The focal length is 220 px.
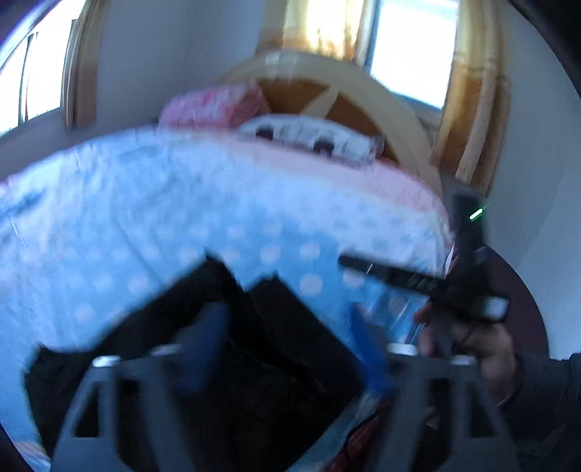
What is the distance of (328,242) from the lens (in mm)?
345

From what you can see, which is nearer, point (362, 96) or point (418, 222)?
point (418, 222)

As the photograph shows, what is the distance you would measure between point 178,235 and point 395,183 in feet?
2.075

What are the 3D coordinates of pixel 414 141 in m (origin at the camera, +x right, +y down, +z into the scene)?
(0.625, -0.511, 0.845)

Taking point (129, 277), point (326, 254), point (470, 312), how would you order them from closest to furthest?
point (470, 312)
point (129, 277)
point (326, 254)

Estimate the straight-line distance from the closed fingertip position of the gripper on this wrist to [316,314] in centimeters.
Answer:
14.2

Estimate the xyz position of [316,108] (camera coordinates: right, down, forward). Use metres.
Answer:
(0.180, -0.785, 1.065)

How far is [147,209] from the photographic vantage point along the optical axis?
0.374 meters

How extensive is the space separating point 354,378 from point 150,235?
356 millimetres

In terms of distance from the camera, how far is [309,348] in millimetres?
208

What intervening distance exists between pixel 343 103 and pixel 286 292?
112.7cm

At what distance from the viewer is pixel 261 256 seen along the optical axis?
0.319 m

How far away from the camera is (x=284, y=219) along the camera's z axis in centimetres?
39.1

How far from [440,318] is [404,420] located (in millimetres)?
164

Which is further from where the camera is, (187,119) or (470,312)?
(187,119)

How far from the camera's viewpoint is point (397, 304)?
0.262 m

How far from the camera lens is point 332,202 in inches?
17.61

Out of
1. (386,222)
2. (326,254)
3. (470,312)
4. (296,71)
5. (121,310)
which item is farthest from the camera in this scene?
(296,71)

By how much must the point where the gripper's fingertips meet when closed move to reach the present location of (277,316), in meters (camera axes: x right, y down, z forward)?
(-0.006, 0.038, 0.096)

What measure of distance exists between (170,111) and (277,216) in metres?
1.225

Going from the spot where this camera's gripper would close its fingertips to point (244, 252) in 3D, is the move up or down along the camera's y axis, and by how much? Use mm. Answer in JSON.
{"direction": "up", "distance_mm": 29}

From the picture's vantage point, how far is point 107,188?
1.367 feet

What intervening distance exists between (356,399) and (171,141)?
3.304 ft

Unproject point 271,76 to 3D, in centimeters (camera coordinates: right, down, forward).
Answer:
(-7.9, -110.0, 110.6)

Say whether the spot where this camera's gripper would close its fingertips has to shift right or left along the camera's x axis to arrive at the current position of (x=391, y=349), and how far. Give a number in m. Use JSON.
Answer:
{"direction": "right", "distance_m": 0.040}

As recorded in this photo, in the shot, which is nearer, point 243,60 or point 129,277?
point 129,277

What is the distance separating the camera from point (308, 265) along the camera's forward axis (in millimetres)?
311
